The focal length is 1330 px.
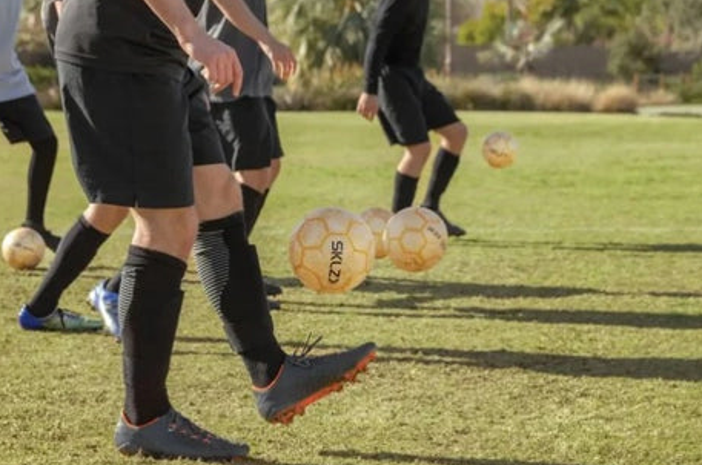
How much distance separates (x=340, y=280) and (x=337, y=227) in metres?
0.21

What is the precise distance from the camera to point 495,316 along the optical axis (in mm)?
6610

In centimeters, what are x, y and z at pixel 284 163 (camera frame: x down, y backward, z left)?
(-96, -1843, 92)

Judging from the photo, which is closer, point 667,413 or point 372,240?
point 667,413

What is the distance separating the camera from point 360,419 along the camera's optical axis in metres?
4.49

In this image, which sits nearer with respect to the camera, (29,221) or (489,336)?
(489,336)

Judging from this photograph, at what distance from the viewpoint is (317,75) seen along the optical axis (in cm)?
4344

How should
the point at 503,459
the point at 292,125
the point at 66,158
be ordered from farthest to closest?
the point at 292,125
the point at 66,158
the point at 503,459

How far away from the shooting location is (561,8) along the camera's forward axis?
71375 mm

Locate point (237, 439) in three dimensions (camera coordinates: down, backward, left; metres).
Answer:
(0.67, -4.28, 0.37)

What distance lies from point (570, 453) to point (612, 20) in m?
69.8

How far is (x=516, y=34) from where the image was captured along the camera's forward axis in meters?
64.0

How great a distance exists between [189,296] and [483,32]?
70612 mm

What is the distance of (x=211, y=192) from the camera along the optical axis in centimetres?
445

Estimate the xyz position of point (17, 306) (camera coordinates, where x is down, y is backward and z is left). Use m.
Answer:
(0.38, -6.82, 1.72)

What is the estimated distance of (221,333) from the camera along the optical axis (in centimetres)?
614

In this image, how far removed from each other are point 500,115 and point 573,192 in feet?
70.4

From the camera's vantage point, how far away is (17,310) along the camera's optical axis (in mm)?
6666

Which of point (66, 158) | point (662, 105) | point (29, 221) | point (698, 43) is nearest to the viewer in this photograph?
point (29, 221)

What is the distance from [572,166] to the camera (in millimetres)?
16920

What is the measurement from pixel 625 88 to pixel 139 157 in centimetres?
3817

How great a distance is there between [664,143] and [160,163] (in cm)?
1893

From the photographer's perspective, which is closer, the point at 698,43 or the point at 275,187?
the point at 275,187
